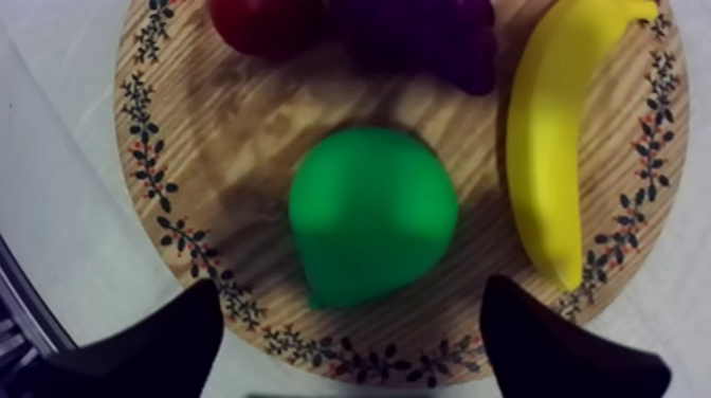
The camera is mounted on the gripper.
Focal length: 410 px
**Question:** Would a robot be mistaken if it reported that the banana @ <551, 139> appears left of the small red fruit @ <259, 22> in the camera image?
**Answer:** Yes.

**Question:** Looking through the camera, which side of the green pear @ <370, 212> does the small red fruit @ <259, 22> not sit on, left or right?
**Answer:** Right.

